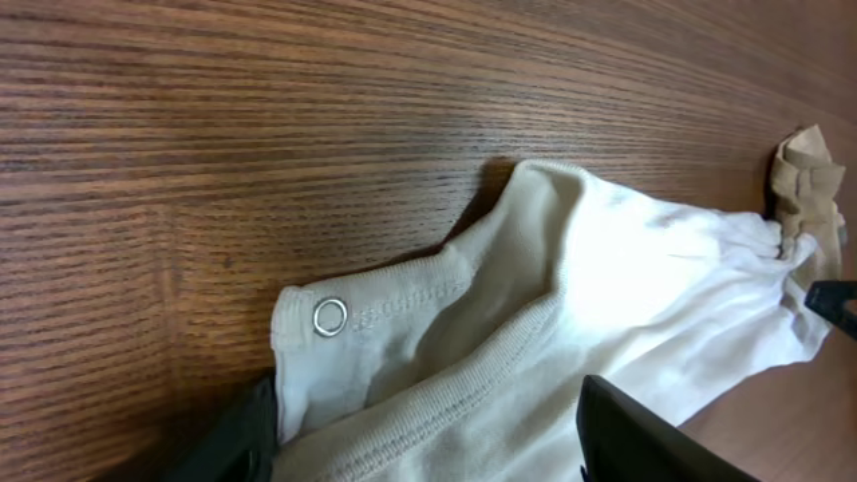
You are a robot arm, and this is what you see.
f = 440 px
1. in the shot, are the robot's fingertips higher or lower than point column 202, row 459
Higher
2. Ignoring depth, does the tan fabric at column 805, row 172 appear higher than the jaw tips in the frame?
Yes
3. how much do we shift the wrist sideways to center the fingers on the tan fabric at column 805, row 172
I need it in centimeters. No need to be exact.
right by 22
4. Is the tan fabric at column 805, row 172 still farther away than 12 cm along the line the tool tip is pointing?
Yes
